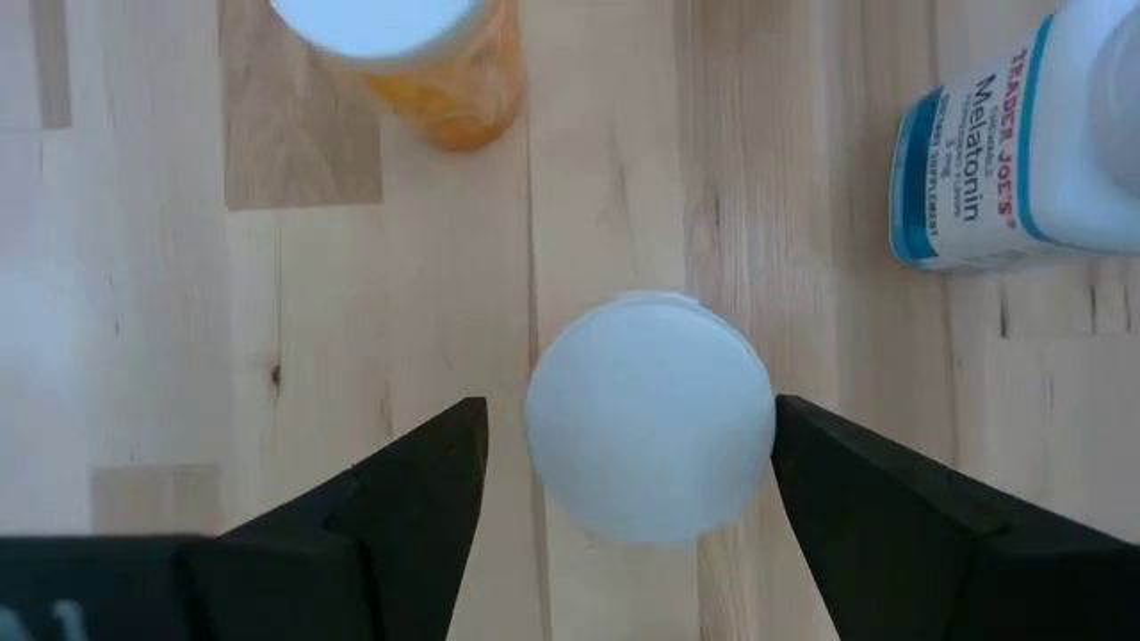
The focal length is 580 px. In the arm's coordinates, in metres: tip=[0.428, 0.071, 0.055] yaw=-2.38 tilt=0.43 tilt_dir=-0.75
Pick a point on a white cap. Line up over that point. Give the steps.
White cap: pixel (651, 401)
Going straight down, the gripper lands at: (635, 423)
Offset right in the image ≈ 0.002 m
Offset up in the image ≈ 0.005 m
Image right, in the arm's axes = (cos(yaw), sin(yaw)) = (cos(-2.38), sin(-2.38)) = (-0.724, -0.690)
Image up, in the arm's axes = (-sin(yaw), cos(yaw)) = (0.690, -0.724)
Move = offset right × image right + offset up × image up = 0.002 × (-0.724, -0.690) + 0.005 × (0.690, -0.724) = (0.002, -0.005) m
Goal = tip + move = (0.428, 0.071) + (0.002, -0.005) = (0.430, 0.066) m
Length of the move = √(0.002² + (-0.005)²) = 0.005 m
Lined up before moving (within 0.02 m)? 0.005 < 0.02, so yes
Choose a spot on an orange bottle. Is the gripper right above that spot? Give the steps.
Orange bottle: pixel (433, 50)
Going straight down, the gripper lands at: (635, 423)
Offset right in the image ≈ -0.037 m
Offset up in the image ≈ 0.067 m
Image right, in the arm's axes = (cos(yaw), sin(yaw)) = (cos(-2.38), sin(-2.38)) = (-0.724, -0.690)
Image up, in the arm's axes = (-sin(yaw), cos(yaw)) = (0.690, -0.724)
Move = offset right × image right + offset up × image up = -0.037 × (-0.724, -0.690) + 0.067 × (0.690, -0.724) = (0.073, -0.023) m
Goal = tip + move = (0.428, 0.071) + (0.073, -0.023) = (0.501, 0.048) m
Length of the move = √(0.073² + (-0.023)²) = 0.077 m
Lined up (within 0.02 m)? 0.077 ≥ 0.02, so no
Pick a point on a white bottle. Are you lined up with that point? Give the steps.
White bottle: pixel (1016, 177)
Going straight down, the gripper lands at: (635, 423)
Offset right in the image ≈ 0.079 m
Offset up in the image ≈ 0.050 m
Image right, in the arm's axes = (cos(yaw), sin(yaw)) = (cos(-2.38), sin(-2.38)) = (-0.724, -0.690)
Image up, in the arm's axes = (-sin(yaw), cos(yaw)) = (0.690, -0.724)
Move = offset right × image right + offset up × image up = 0.079 × (-0.724, -0.690) + 0.050 × (0.690, -0.724) = (-0.023, -0.091) m
Goal = tip + move = (0.428, 0.071) + (-0.023, -0.091) = (0.405, -0.020) m
Length of the move = √((-0.023)² + (-0.091)²) = 0.094 m
Lined up (within 0.02 m)? 0.094 ≥ 0.02, so no
